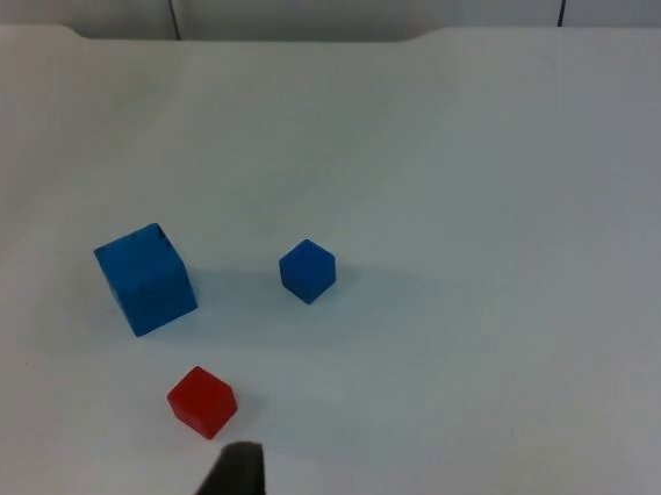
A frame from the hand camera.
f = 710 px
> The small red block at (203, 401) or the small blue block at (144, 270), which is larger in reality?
small blue block
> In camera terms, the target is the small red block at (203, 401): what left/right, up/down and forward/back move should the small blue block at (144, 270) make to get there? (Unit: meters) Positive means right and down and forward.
(0.045, 0.082, -0.043)
